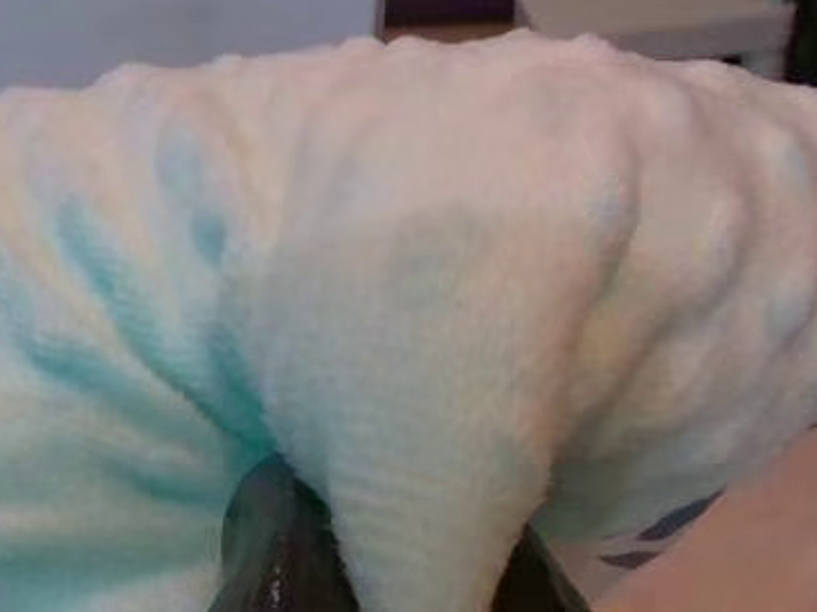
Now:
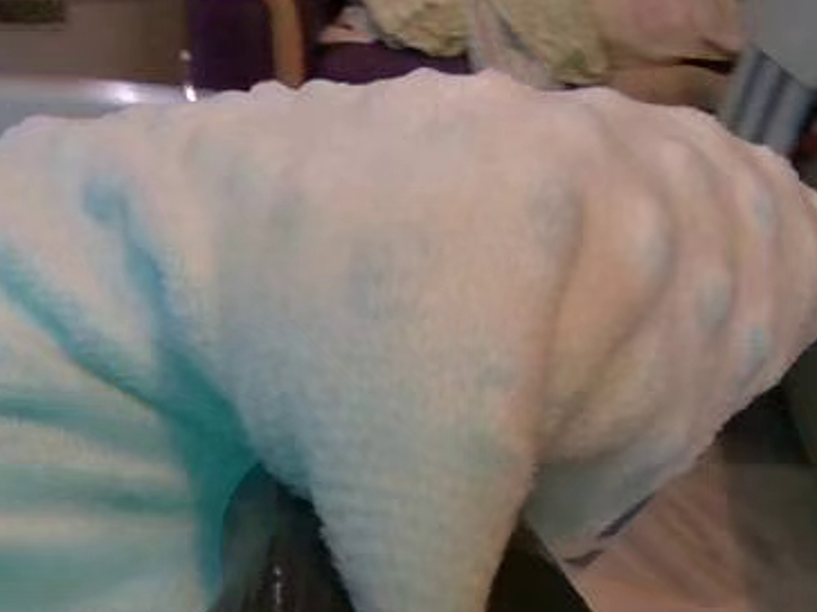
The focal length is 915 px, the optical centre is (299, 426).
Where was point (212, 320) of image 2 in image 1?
moved
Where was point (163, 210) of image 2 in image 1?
moved
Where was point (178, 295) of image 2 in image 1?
moved
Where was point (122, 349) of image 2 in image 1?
moved
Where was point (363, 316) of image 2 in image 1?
moved
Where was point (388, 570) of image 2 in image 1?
moved
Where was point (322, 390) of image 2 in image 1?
moved
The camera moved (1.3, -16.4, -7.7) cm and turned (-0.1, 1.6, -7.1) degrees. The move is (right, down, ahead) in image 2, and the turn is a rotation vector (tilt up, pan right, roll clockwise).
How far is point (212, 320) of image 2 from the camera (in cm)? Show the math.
Match in image 1: it moved, so can't triangulate
Depth ≈ 9.7 cm
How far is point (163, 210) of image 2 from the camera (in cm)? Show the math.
Match in image 1: it moved, so can't triangulate
Depth ≈ 11.2 cm
